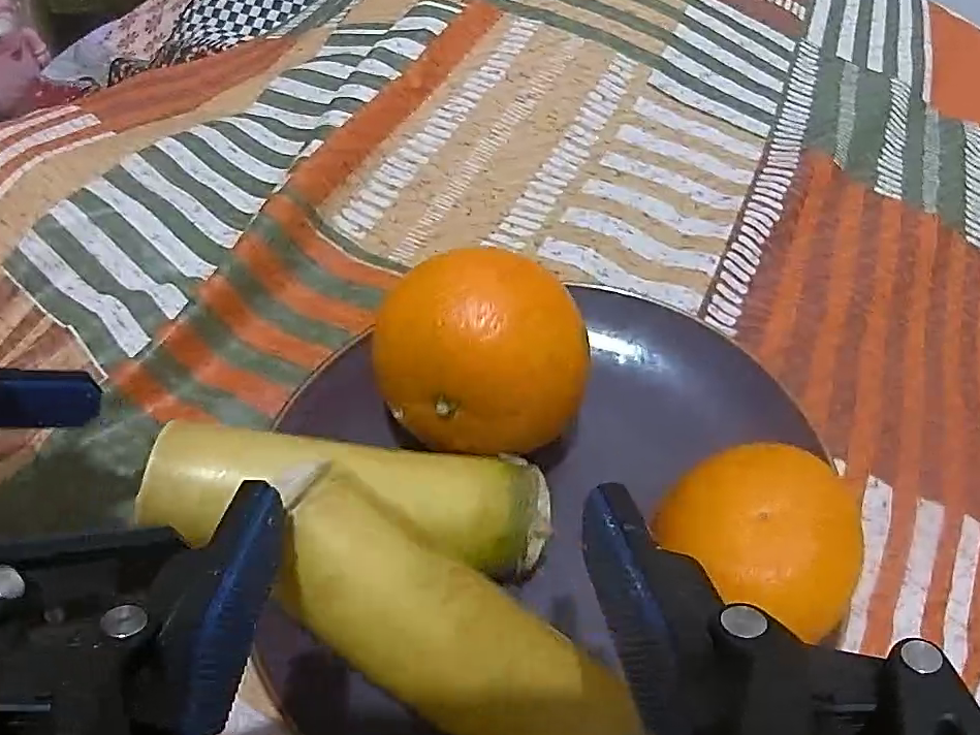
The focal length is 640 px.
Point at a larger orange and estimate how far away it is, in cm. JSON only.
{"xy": [479, 348], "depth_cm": 16.7}
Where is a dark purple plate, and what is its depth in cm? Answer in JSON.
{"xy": [696, 382], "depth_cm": 21.5}
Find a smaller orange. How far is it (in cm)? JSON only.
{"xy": [758, 539], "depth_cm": 14.1}
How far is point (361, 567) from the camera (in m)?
0.132
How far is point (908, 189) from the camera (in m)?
0.280
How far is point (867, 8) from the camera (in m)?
0.357
